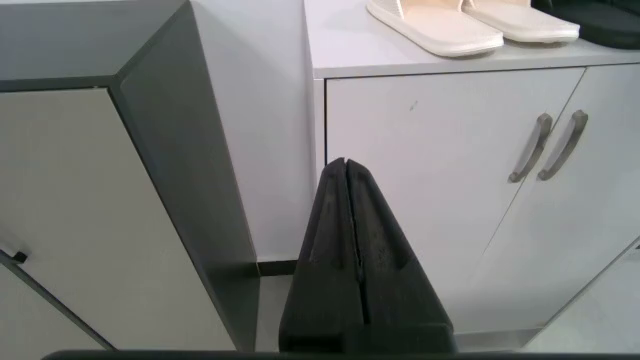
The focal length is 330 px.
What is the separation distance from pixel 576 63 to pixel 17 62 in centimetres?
50.9

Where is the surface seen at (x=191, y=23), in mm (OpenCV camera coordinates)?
(-186, -235, 476)

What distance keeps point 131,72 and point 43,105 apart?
0.264ft

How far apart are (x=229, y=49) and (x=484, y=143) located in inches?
15.81

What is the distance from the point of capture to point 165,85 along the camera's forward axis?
15.12 inches

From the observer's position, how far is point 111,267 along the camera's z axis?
457 millimetres

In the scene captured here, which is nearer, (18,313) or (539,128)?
(539,128)

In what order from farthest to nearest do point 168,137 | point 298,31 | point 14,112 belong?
1. point 298,31
2. point 168,137
3. point 14,112

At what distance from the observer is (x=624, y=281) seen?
878 millimetres

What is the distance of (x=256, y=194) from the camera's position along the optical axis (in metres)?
0.738

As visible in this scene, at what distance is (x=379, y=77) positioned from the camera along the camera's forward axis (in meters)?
0.292

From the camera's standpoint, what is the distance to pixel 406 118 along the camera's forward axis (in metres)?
0.320

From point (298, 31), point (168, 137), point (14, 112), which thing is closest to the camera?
point (14, 112)

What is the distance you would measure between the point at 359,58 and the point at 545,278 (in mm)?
515

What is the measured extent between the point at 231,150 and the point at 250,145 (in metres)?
0.042

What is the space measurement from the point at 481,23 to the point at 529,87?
0.075 metres

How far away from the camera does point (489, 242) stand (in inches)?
18.42

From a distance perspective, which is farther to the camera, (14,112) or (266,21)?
(266,21)

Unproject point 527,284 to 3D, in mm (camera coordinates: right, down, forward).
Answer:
(361, 174, 561)

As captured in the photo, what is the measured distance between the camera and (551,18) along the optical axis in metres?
0.307

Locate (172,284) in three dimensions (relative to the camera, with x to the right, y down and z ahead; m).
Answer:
(-0.222, 0.153, 0.495)

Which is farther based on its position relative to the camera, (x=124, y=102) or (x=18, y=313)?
(x=18, y=313)

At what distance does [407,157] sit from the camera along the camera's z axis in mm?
353
